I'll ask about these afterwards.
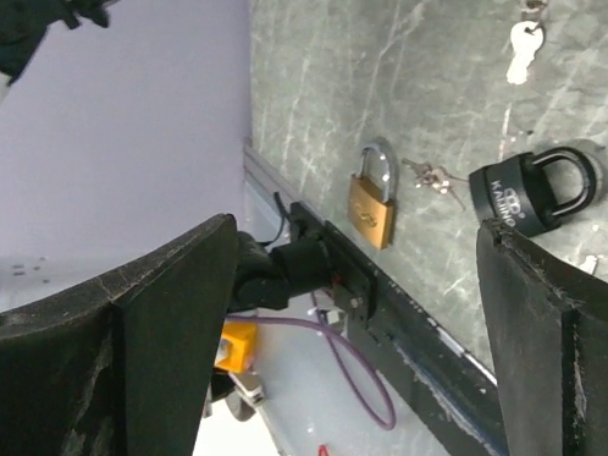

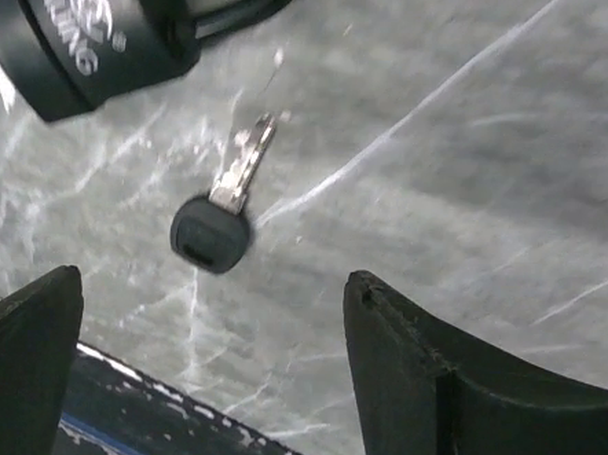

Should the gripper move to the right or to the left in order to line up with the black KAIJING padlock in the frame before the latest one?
right

